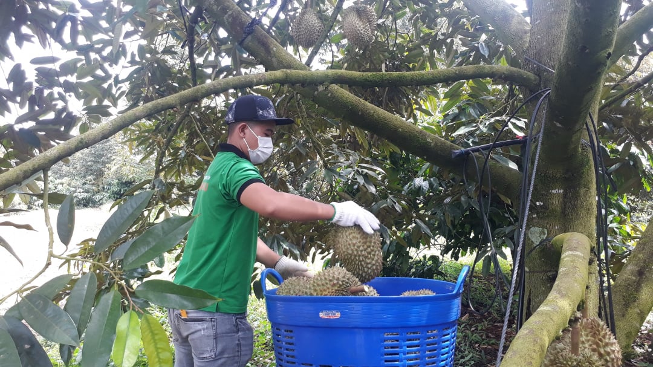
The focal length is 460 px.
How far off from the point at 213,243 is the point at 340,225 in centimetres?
46

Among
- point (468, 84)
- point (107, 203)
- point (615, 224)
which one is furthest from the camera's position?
point (107, 203)

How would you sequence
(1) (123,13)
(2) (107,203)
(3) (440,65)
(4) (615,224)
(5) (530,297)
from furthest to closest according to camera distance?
(2) (107,203) → (3) (440,65) → (4) (615,224) → (1) (123,13) → (5) (530,297)

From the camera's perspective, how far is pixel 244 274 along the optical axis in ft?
5.51

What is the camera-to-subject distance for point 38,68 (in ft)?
6.97

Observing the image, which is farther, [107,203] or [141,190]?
[107,203]

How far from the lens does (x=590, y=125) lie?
1953 millimetres

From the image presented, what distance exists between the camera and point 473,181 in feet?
7.33

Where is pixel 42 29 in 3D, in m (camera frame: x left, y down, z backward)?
(1.32, -0.71, -2.14)

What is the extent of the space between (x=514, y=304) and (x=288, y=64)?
2306 millimetres

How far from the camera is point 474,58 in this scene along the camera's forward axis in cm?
241

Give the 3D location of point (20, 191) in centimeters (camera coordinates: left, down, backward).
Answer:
(81, 2, -122)

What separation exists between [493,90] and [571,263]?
2101mm

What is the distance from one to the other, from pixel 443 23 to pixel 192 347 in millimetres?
2313

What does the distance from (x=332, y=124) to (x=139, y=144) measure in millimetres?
1151

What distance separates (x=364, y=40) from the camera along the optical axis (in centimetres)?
250

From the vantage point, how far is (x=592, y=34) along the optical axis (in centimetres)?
115

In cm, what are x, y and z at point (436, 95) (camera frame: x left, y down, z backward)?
(-74, -59, -310)

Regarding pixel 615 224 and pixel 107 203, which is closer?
pixel 615 224

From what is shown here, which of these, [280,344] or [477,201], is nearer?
[280,344]

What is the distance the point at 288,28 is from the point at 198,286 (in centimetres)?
190

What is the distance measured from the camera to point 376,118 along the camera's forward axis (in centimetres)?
195

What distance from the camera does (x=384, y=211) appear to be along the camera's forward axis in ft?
7.23
